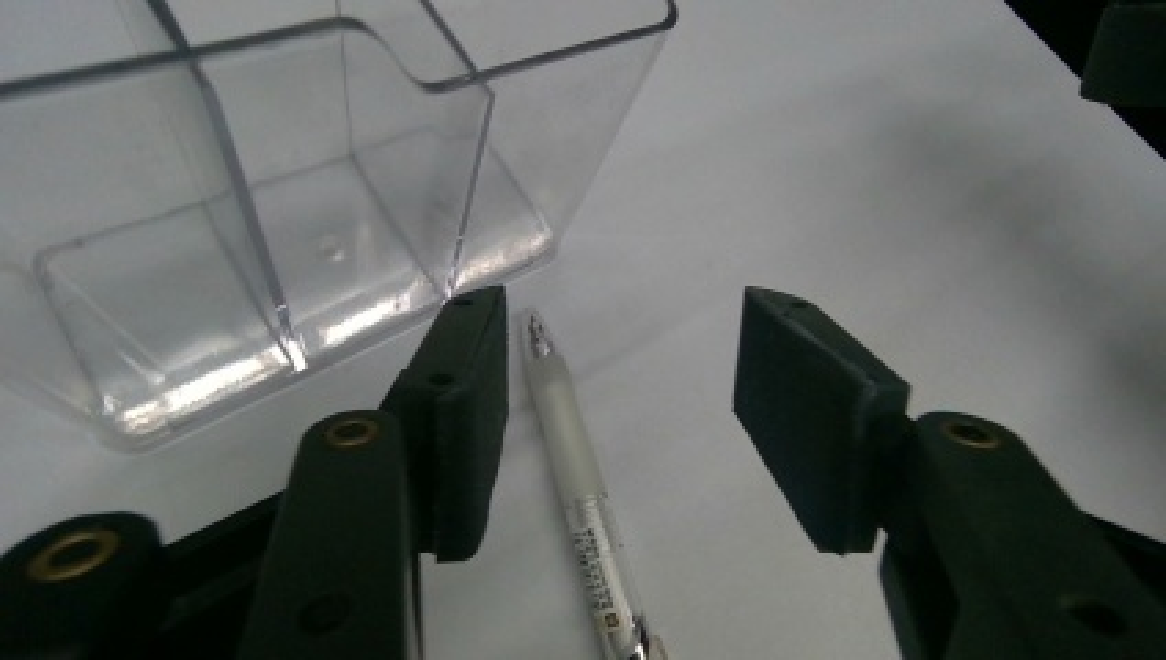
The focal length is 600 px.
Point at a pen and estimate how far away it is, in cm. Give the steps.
Position in the image: (578, 474)
Edge pixels: (558, 498), (602, 483)
Apparent size = sqrt((602 - 558)^2 + (498 - 483)^2) = 46 px
Physical size: about 1.2 cm
Depth = focal length * physical size / apparent size = 600 * 1.2 / 46 = 15.7 cm
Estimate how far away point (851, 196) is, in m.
0.241
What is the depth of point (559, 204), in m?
0.161
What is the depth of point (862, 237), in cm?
23.3
